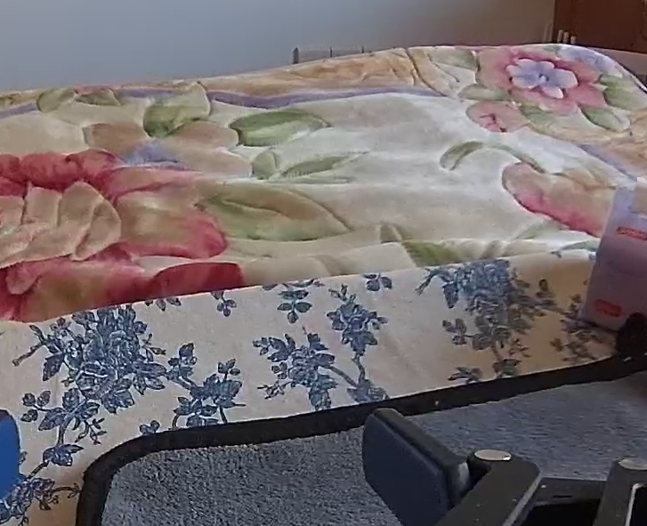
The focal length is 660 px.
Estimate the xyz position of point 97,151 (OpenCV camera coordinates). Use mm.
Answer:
(-206, -104, 580)

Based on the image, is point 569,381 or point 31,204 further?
point 31,204

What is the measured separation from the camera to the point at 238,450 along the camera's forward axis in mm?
263

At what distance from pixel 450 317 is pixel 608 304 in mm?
94

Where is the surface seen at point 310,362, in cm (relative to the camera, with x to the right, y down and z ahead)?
(-0.6, 5.0, 33.2)

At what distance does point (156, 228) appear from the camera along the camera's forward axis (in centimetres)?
47.4

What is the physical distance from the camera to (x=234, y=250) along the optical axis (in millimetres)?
462

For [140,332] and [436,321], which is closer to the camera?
[140,332]

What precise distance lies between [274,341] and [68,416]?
0.371 ft

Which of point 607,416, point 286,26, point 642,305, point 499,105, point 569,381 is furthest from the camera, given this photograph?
point 286,26

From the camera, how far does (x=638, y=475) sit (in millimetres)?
94

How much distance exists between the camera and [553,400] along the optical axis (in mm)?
298

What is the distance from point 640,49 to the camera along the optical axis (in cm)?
140.8

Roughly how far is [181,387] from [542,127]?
555mm

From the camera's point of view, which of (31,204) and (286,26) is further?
(286,26)

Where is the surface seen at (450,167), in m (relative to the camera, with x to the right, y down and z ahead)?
(0.118, -0.086, 0.596)

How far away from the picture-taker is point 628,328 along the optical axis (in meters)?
0.343

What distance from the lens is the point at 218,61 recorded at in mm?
1455

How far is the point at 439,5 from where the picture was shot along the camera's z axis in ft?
5.128

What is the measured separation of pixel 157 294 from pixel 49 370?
0.099 m

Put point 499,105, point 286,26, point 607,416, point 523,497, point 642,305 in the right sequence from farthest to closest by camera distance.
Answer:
point 286,26, point 499,105, point 642,305, point 607,416, point 523,497

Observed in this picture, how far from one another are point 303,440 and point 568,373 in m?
0.147

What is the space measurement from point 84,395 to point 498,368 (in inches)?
8.20
